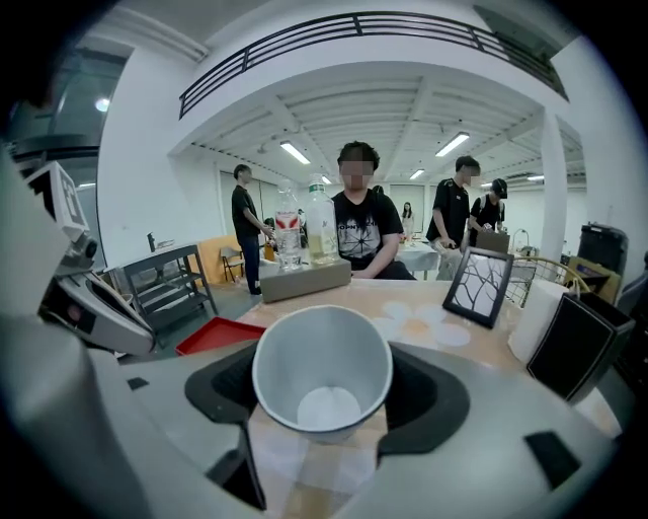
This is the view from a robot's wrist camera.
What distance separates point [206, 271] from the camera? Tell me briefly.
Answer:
Somewhere near 247 cm.
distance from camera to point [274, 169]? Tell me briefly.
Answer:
Maybe 413 cm.
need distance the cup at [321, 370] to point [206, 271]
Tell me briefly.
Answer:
Somewhere around 324 cm.
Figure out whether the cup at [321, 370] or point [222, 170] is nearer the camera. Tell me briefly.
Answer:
I'd say the cup at [321, 370].
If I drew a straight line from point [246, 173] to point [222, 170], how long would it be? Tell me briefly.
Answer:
Around 204 cm, point to point.
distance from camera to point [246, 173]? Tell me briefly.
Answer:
That's 156 cm.
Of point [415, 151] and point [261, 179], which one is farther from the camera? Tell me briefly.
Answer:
The more distant is point [261, 179].
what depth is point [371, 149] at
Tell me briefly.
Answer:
Depth: 66 cm.
